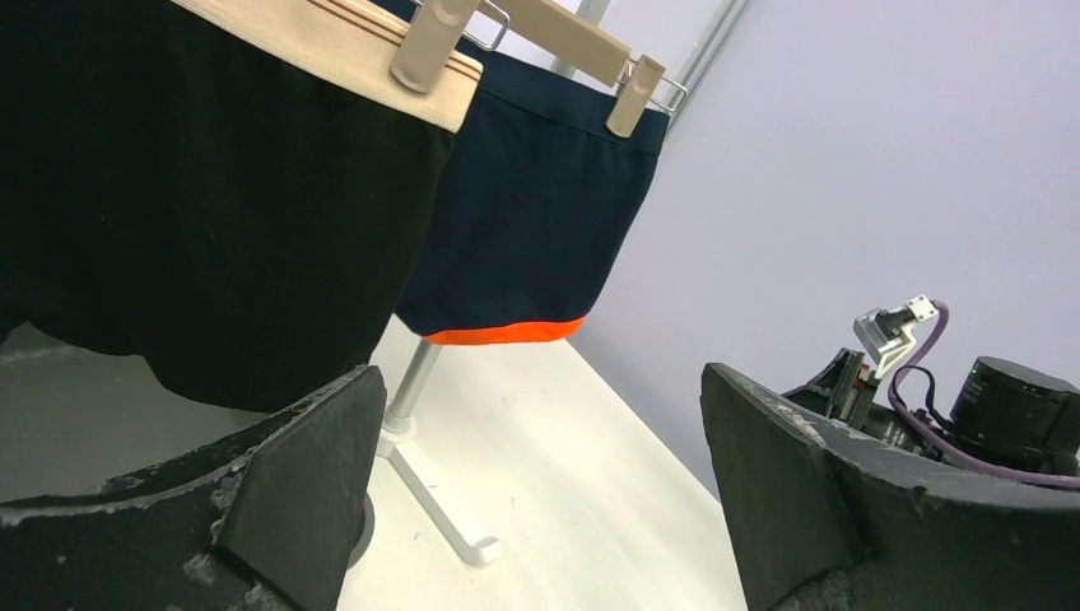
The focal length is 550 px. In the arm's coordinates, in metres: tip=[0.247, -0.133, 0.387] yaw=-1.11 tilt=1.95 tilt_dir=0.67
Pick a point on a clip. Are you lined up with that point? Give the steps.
Clip: pixel (427, 45)
Spot straight below the gripper: below the picture
Error right in the picture ~ -0.085 m
Error up in the picture ~ 0.151 m
Picture right, in the arm's axes = (cos(yaw), sin(yaw)) = (cos(-1.11), sin(-1.11)) = (0.445, -0.896)
Picture up, in the arm's axes = (-sin(yaw), cos(yaw)) = (0.896, 0.445)
Move = error right * picture right + error up * picture up = -0.085 * (0.445, -0.896) + 0.151 * (0.896, 0.445) = (0.097, 0.143) m
Target = tip + move = (0.247, -0.133) + (0.097, 0.143) = (0.344, 0.010) m
Distance to move = sqrt(0.097**2 + 0.143**2) = 0.173 m
Lined up (within 0.02 m)? 0.173 >= 0.02, so no
